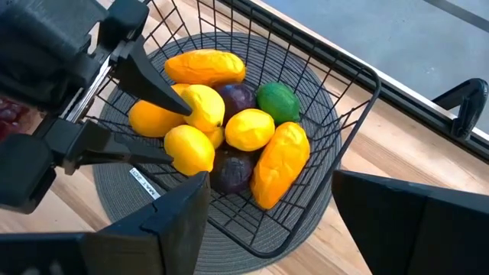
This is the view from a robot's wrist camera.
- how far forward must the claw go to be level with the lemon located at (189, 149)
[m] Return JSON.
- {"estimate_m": 0.16}
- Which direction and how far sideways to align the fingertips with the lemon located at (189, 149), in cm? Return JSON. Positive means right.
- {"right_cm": -8}
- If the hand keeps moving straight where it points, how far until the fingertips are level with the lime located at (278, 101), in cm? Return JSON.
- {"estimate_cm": 24}
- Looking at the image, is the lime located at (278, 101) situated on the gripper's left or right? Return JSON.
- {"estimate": "right"}
